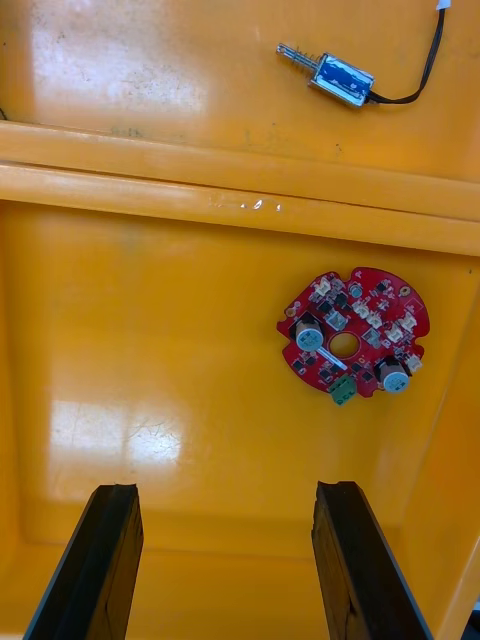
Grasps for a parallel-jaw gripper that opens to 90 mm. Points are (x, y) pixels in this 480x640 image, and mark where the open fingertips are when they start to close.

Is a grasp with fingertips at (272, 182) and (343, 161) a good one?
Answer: No

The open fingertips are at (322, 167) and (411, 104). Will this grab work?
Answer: No

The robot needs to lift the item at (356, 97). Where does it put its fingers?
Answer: [[304, 109], [337, 37]]

